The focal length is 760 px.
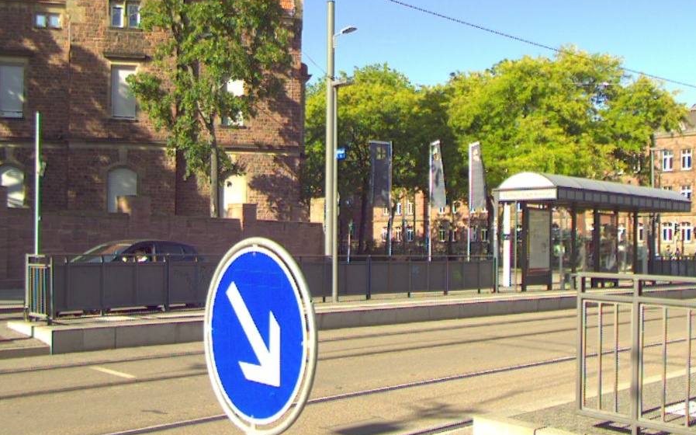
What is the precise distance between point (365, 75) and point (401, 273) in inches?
1738

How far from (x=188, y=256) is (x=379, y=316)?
3715mm

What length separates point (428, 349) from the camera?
10713 millimetres

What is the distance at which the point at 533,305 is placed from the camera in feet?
60.5

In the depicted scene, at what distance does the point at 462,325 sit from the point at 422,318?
1171 millimetres

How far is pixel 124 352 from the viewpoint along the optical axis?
31.8 feet

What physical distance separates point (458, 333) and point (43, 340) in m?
6.44

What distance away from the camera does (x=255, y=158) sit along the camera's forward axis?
125 ft

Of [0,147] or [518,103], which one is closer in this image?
[0,147]

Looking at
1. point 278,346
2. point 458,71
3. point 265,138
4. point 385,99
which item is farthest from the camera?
point 385,99

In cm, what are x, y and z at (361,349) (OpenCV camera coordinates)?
(16, 174, 1053)

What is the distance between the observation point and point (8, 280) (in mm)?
19840

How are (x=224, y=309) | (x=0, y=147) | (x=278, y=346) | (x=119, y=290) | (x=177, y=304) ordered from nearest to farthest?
(x=224, y=309)
(x=278, y=346)
(x=119, y=290)
(x=177, y=304)
(x=0, y=147)

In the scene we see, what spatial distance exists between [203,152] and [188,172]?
3.42 metres

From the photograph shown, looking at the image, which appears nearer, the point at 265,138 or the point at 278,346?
the point at 278,346

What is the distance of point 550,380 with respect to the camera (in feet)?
28.3

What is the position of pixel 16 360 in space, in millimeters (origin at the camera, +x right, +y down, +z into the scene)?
(-4002, 1655, 8849)

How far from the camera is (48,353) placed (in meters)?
9.50

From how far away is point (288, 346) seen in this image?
1074cm

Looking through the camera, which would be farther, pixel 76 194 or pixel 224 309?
pixel 76 194

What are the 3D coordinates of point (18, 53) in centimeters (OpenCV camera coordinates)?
(-1566, -747, 3497)

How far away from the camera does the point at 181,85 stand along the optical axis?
30378 millimetres

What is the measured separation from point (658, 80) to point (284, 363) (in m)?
41.2
